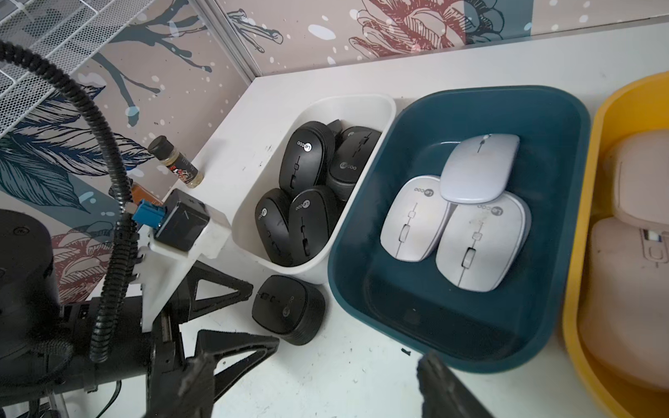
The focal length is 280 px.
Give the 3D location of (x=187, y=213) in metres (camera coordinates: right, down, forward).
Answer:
(-0.101, 0.003, 0.186)

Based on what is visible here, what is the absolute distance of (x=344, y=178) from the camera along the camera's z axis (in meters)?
0.322

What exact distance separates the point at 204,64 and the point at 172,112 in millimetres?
144

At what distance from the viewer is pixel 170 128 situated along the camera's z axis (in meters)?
0.655

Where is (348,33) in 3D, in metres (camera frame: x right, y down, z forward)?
(0.027, -0.332, 0.569)

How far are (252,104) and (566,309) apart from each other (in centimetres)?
66.1

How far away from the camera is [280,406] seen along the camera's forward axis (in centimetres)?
27.5

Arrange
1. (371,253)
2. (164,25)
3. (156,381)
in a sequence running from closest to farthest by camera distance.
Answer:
1. (156,381)
2. (371,253)
3. (164,25)

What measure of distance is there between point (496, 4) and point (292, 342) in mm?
513

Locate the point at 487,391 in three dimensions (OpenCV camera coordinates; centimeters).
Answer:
(11.5, 12.9, 22.0)

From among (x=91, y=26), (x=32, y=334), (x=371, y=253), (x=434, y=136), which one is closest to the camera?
(x=32, y=334)

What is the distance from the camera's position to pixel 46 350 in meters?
0.165

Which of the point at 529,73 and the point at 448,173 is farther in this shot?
the point at 529,73

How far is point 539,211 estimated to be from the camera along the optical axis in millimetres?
270

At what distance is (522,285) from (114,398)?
0.504 m

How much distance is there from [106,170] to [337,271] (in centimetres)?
59.5

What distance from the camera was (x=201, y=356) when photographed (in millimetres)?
93

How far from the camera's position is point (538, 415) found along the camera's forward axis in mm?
203

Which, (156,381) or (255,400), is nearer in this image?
(156,381)

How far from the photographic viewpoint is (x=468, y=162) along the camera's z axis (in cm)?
27.8

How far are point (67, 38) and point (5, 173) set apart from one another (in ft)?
0.807

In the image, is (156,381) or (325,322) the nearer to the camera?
(156,381)

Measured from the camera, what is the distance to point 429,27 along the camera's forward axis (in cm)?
49.2
